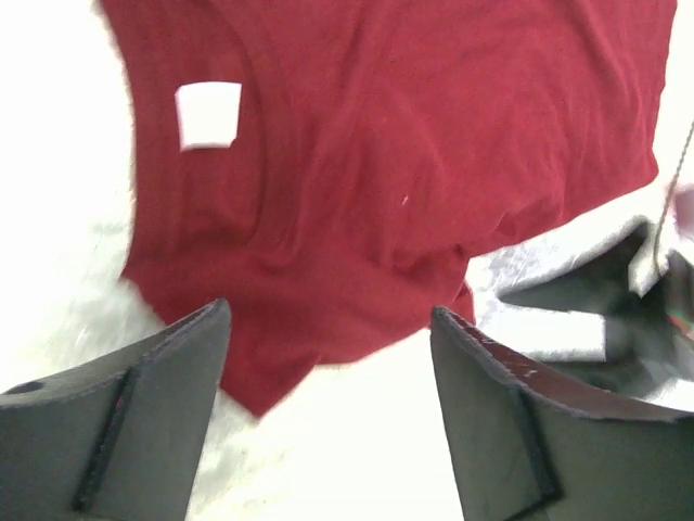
Prompt: Along the horizontal axis of the image, is the red cloth near (420,136) left or right of the white tag?
Response: right

Prompt: Would a 7.2 inches advance along the gripper axis move the fingertips beyond the level of the white tag? (yes/no)
Response: yes

